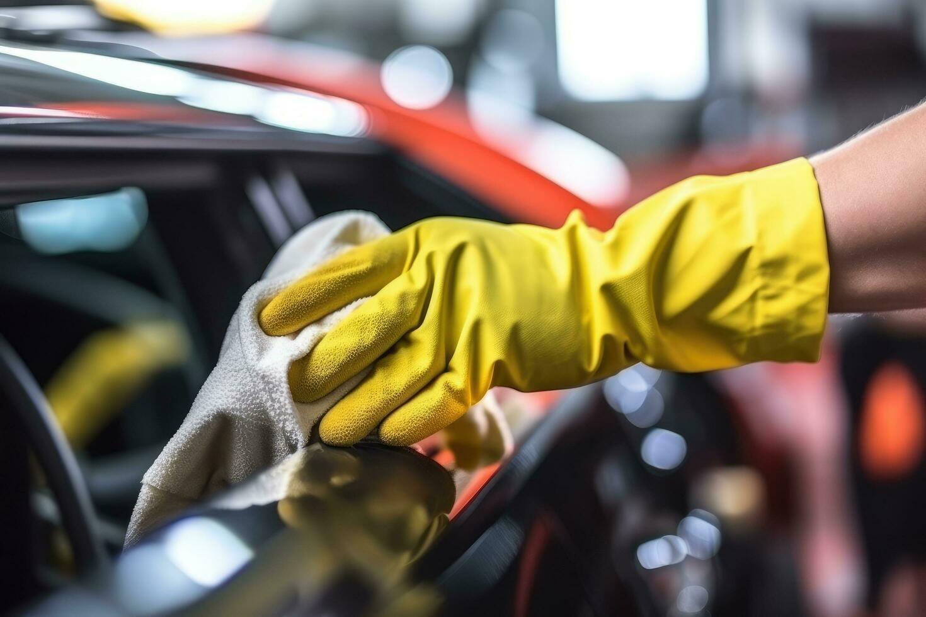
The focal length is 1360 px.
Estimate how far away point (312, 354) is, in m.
0.628
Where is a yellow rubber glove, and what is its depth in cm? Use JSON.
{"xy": [561, 303], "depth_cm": 69.4}
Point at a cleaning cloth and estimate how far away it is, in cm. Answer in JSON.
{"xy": [265, 398], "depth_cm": 61.0}
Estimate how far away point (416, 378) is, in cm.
64.5
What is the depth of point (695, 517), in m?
1.018
